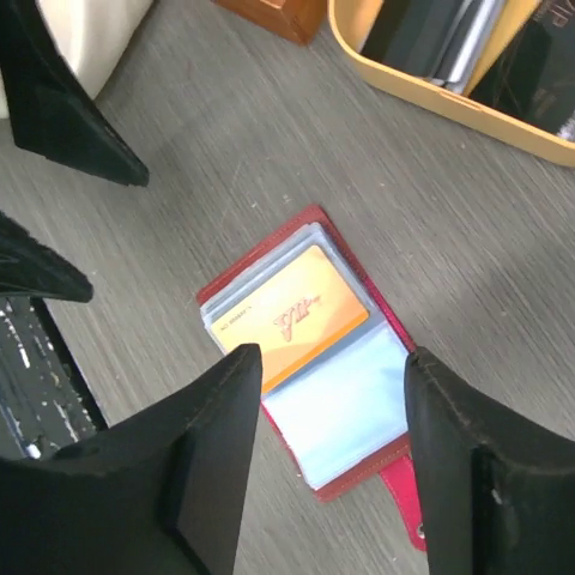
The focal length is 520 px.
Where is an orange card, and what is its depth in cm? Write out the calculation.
Position in the image: (302, 310)
Edges: (262, 284), (315, 355)
Size in pixels = sqrt((315 - 262)^2 + (355 - 284)^2) = 89 px
Real size ≈ 5.3 cm
Depth = focal length * real size / size in pixels = 520 * 5.3 / 89 = 31.0 cm
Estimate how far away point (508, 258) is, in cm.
30.0
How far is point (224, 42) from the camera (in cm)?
34.9
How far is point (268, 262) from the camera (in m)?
0.318
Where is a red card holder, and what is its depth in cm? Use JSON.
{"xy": [389, 461], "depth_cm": 31.0}
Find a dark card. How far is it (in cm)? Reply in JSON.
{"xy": [563, 50], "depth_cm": 28.3}
